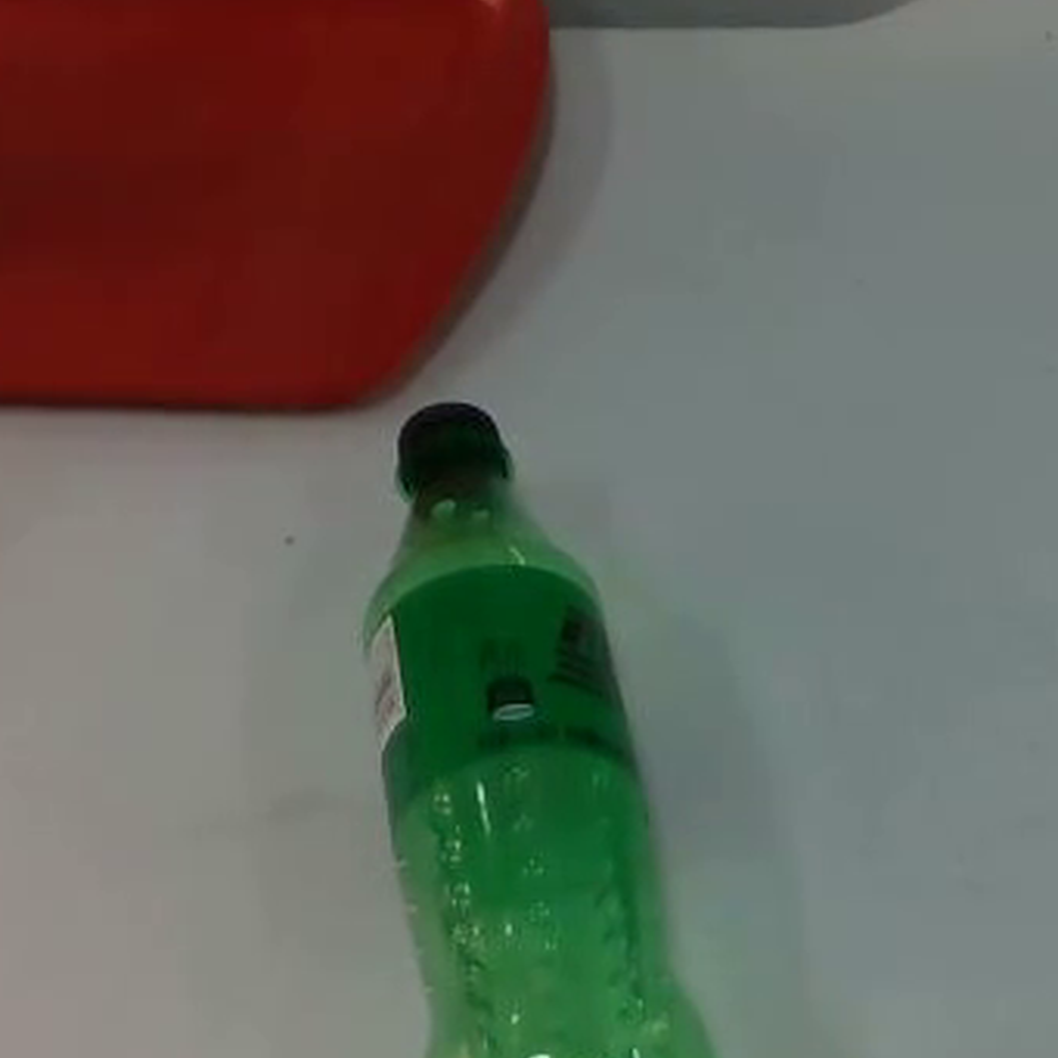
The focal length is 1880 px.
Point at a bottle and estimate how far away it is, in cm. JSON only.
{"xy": [566, 1022], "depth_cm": 36.9}
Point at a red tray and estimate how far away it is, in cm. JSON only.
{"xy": [209, 178], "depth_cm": 67.5}
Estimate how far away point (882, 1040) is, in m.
0.44
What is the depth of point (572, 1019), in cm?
37.0
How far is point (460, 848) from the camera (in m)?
0.40
